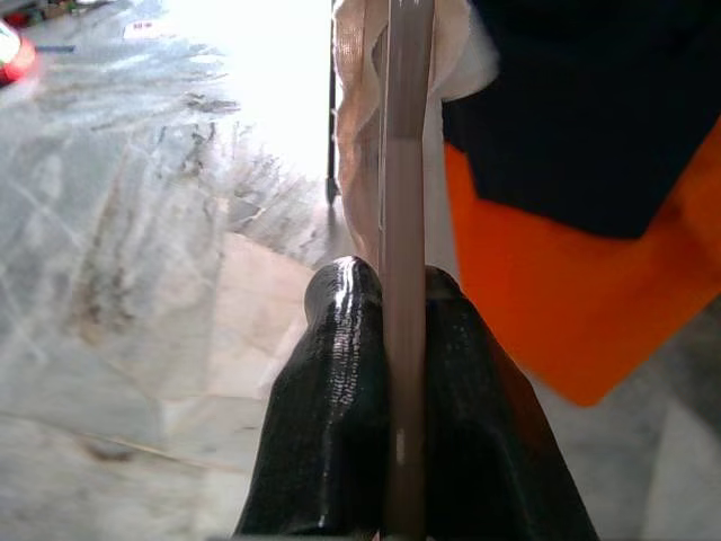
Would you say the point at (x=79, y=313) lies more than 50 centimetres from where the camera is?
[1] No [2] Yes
[2] Yes
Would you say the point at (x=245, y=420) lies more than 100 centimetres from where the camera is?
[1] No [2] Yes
[1] No
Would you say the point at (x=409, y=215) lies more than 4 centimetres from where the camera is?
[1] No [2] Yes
[2] Yes
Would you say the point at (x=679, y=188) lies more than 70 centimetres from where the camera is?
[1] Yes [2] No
[2] No
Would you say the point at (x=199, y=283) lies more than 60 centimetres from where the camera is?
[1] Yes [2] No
[1] Yes
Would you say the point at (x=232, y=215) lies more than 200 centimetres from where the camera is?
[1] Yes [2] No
[2] No
